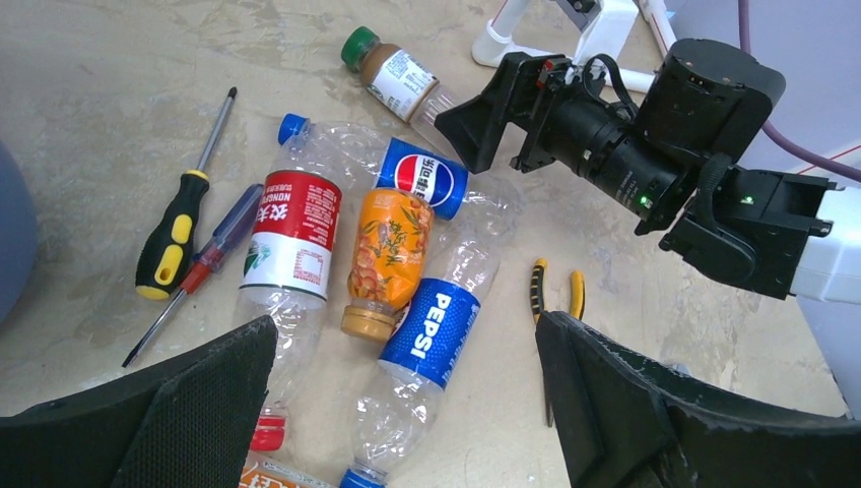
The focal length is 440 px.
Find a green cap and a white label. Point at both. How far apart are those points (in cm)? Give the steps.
Green cap: pixel (362, 38), depth ≈ 42.1 cm
White label: pixel (402, 81), depth ≈ 41.9 cm
Gap across the image ≈ 5.8 cm
Depth gap = 42.1 − 41.9 = 0.2 cm
Total distance = √(gap across the image² + depth gap²) = √(5.8² + 0.2²) = 5.8 cm
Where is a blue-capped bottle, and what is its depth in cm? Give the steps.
Location: (402, 395)
Opposite edges: (387, 345), (449, 377)
Size in the image = √((449 − 387)² + (377 − 345)²) = 70 px
Actual size ≈ 5.4 cm
Distance = focal length × actual size / size in the image = 440 × 5.4 / 70 = 33.9 cm
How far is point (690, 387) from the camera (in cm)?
8.2
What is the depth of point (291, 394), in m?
0.310
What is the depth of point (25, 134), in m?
0.321
